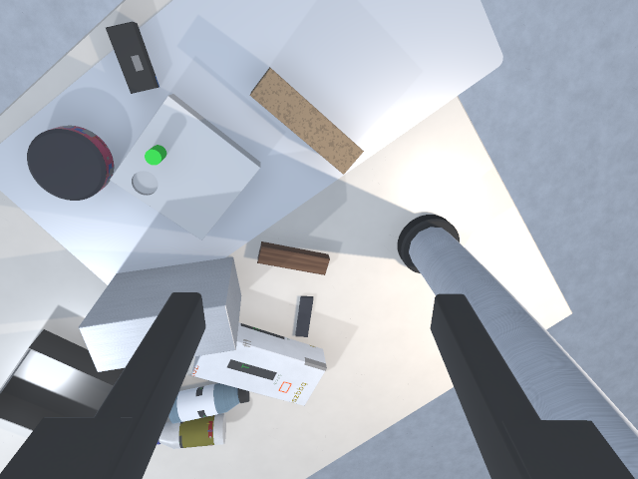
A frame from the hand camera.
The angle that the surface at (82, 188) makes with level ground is 0°.
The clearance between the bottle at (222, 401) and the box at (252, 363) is 12 millimetres.
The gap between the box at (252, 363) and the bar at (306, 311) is 9 millimetres.
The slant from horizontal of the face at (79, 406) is 0°.
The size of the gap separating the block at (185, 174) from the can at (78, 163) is 4 millimetres.
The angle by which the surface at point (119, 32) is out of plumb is 90°.
